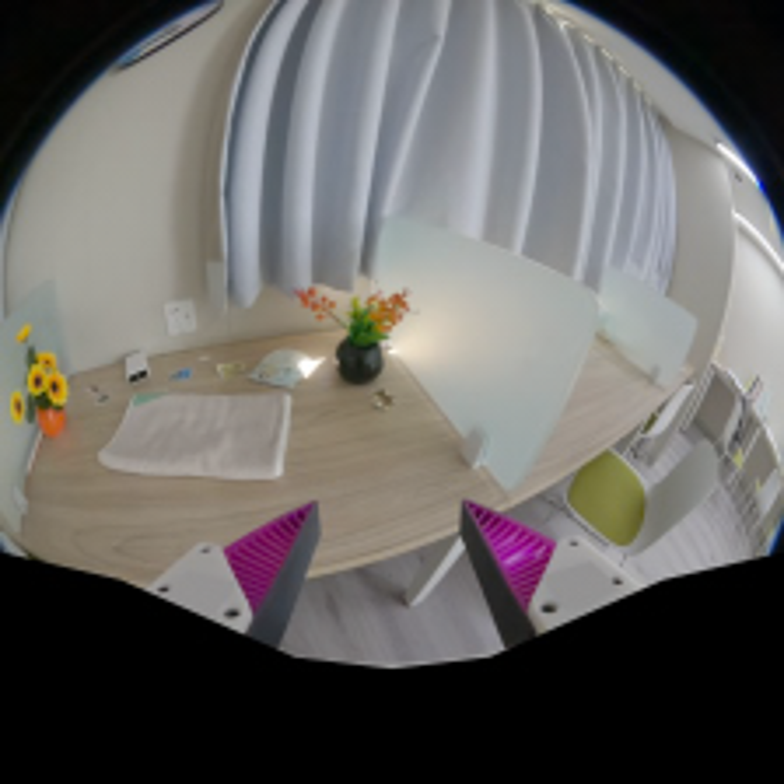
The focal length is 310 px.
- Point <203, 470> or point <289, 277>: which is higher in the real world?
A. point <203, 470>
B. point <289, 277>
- B. point <289, 277>
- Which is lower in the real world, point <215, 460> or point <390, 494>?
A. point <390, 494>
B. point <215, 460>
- A. point <390, 494>
